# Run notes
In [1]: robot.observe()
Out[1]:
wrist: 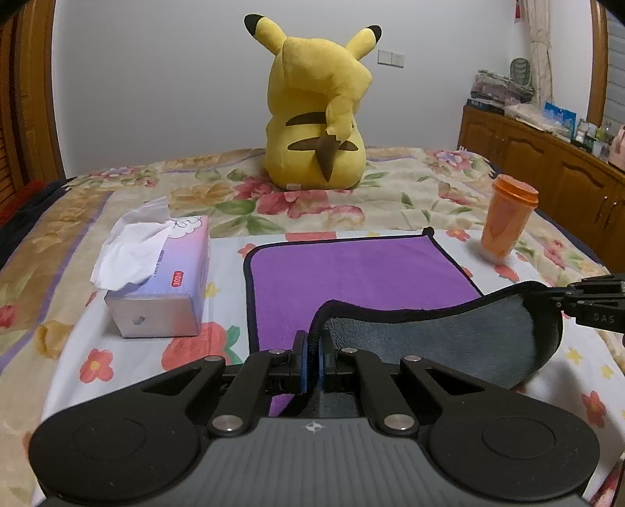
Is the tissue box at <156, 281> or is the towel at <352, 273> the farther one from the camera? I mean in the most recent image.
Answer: The towel.
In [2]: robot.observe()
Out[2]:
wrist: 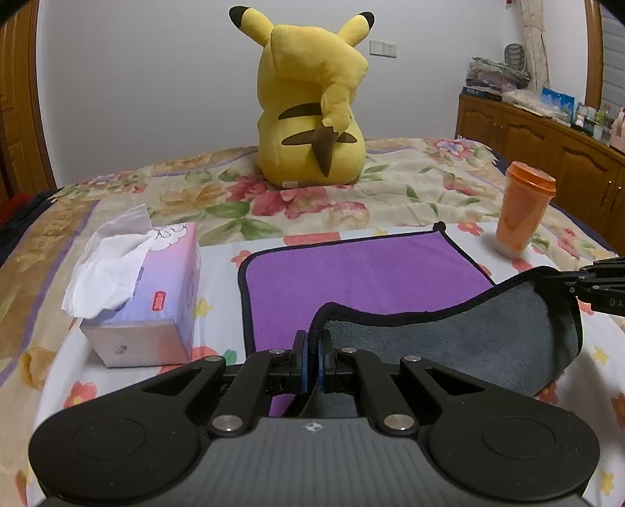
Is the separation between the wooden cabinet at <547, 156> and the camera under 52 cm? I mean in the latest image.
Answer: No.
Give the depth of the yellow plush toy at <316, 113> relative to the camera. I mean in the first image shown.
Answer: 54.5 cm.
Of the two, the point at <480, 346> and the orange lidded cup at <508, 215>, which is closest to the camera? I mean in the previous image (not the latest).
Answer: The point at <480, 346>.
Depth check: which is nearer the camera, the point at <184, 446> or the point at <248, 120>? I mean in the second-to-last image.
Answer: The point at <184, 446>.
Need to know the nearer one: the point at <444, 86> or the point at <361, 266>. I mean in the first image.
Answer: The point at <361, 266>.
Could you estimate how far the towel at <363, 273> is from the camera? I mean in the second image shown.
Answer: 32.2 cm.
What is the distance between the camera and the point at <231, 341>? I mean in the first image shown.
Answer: 26.3 cm.
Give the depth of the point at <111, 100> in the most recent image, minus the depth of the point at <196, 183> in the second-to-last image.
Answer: 37.8 cm.
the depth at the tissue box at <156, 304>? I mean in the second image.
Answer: 19.8 cm.
